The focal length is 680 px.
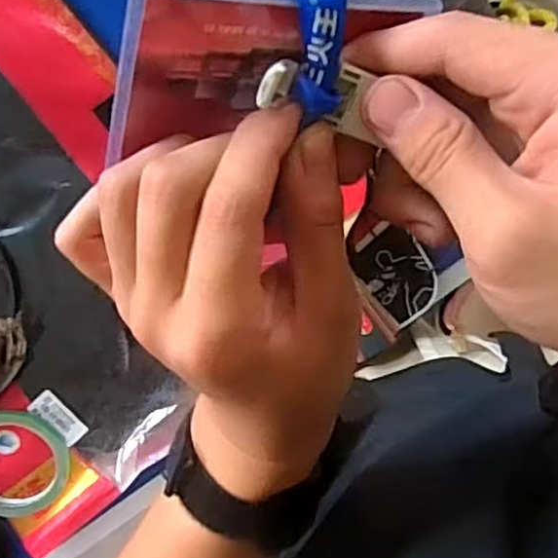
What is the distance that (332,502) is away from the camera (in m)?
0.369

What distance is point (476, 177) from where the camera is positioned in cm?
19.3

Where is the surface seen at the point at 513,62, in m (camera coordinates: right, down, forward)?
(0.062, -0.058, 0.188)

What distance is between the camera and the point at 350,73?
0.688 ft

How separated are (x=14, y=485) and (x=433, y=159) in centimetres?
52.5

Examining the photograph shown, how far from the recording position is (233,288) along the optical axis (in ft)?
0.659

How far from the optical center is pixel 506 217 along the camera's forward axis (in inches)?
7.31

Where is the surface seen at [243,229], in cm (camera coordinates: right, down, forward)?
(-1.1, -1.4, 19.8)

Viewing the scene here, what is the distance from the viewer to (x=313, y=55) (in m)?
0.200

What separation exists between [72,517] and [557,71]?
22.51 inches

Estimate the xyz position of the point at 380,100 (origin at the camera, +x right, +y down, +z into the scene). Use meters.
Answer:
(0.029, -0.053, 0.206)

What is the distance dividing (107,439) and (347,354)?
0.406 meters

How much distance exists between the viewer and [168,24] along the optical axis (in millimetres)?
194

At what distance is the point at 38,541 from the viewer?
0.603m

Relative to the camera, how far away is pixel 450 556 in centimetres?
28.8
